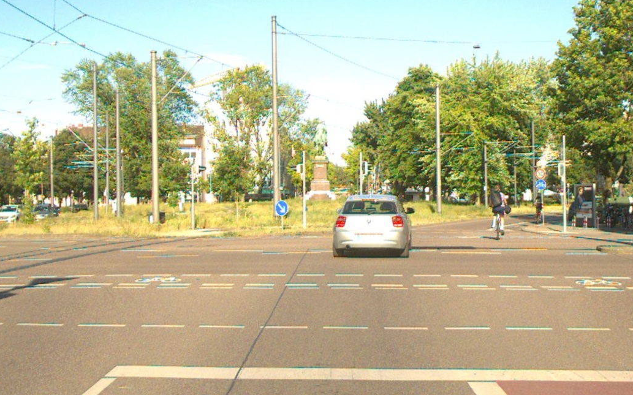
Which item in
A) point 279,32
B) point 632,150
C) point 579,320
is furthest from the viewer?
point 632,150

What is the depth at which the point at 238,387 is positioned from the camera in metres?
7.83

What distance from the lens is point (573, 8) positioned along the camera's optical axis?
66068 millimetres

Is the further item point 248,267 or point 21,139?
point 21,139

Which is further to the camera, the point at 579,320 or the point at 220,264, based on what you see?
the point at 220,264

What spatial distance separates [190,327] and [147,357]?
6.58ft

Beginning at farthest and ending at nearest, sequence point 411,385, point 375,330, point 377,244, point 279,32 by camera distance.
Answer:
point 279,32 → point 377,244 → point 375,330 → point 411,385

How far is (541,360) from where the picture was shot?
9.01 m

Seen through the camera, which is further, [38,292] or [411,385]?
[38,292]

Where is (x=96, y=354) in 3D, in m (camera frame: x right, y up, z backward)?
(-2.10, -1.43, -9.56)

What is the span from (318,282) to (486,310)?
14.2ft

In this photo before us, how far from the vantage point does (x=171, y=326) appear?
11347 mm

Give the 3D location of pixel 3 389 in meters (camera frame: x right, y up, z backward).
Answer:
(-2.42, -1.42, -7.80)

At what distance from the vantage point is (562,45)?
6320 cm

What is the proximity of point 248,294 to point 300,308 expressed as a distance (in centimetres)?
178

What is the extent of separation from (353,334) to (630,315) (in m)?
3.87

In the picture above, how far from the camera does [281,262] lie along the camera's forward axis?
69.0 ft

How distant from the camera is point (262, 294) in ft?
47.8

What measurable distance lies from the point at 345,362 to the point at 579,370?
2.07 m

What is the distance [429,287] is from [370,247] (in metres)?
6.87

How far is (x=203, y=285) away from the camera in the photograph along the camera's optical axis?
52.6ft

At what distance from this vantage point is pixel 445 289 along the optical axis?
50.2ft

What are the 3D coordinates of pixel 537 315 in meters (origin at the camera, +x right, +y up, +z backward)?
(2.77, -1.41, -12.27)
